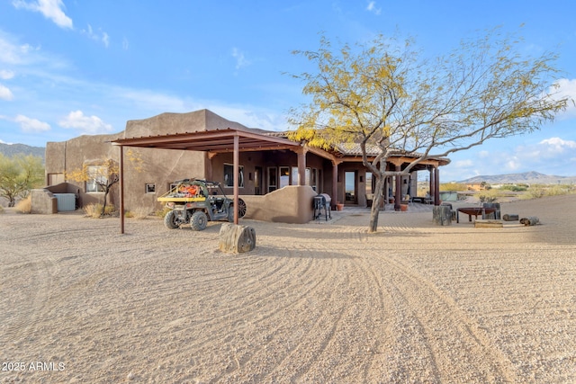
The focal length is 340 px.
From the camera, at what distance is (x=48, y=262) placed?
5.91 meters

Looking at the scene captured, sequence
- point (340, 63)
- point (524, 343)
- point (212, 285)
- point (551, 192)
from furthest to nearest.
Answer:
point (551, 192), point (340, 63), point (212, 285), point (524, 343)

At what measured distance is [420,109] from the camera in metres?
8.91

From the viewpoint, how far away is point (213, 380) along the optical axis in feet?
7.84

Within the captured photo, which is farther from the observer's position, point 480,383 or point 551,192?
point 551,192

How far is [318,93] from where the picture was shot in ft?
28.6

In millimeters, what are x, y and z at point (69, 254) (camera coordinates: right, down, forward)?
(-4250, 1209, 6566)

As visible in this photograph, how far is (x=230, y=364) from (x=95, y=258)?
4.73m

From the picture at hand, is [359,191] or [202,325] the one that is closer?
[202,325]

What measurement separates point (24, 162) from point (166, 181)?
14.7m

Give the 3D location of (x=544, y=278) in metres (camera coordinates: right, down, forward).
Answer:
(3.67, 1.24, 4.83)

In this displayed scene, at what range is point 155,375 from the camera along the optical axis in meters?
2.45

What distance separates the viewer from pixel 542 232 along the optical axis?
8906 mm

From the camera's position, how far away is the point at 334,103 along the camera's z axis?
8727 mm

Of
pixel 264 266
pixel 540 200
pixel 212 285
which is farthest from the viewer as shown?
pixel 540 200

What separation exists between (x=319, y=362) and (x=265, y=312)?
1.10 m

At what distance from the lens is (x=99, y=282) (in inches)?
185

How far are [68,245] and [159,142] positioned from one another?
375 centimetres

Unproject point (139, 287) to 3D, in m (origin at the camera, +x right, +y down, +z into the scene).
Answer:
(-1.98, 1.27, 4.48)

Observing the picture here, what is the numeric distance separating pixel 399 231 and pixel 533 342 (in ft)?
22.4

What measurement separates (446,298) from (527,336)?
3.37ft

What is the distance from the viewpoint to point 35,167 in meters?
22.4

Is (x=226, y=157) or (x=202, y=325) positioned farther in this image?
(x=226, y=157)
